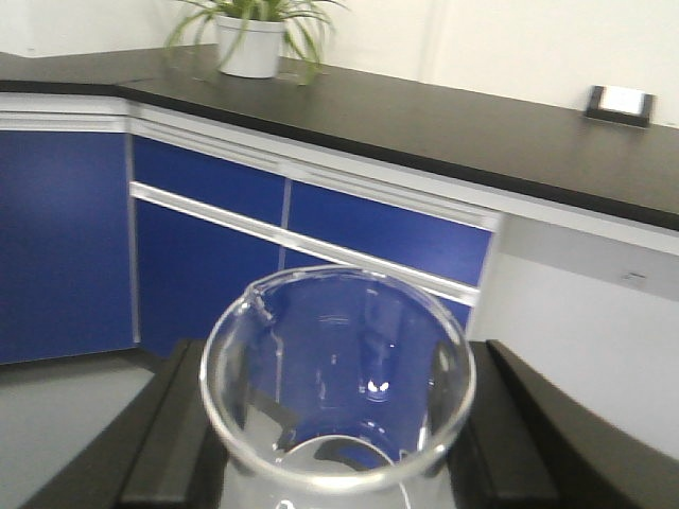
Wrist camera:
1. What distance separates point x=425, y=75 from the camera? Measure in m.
1.52 m
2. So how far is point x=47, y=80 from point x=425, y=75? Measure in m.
0.97 m
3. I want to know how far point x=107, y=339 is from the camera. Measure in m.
1.36 m
